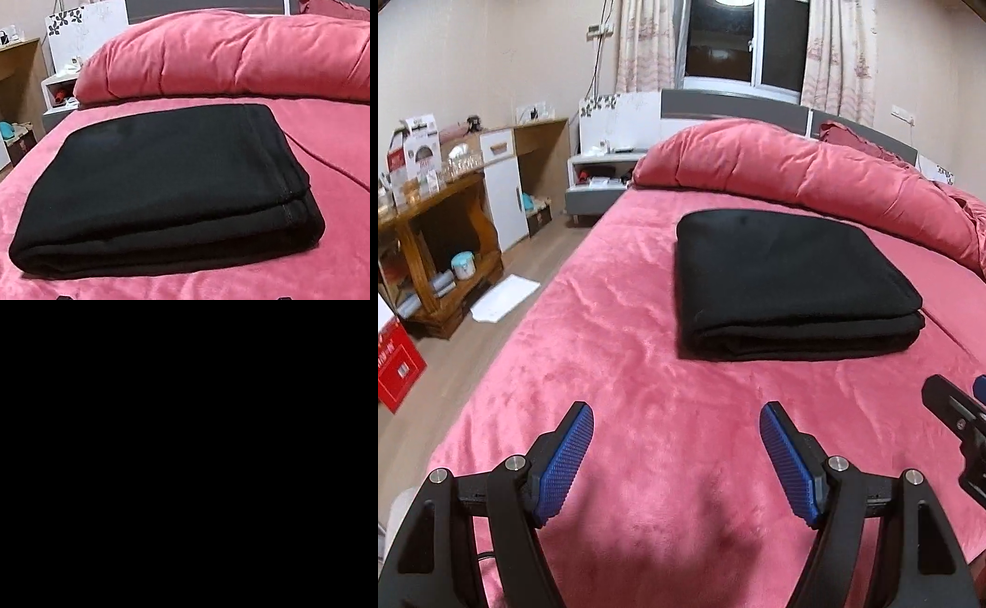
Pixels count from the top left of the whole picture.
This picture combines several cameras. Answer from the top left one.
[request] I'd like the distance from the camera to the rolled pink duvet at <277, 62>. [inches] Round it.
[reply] around 26in
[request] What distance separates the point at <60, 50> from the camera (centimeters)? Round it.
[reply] around 185cm
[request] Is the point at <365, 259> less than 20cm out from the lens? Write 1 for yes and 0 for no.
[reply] 0
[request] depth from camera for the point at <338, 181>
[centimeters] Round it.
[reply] around 35cm
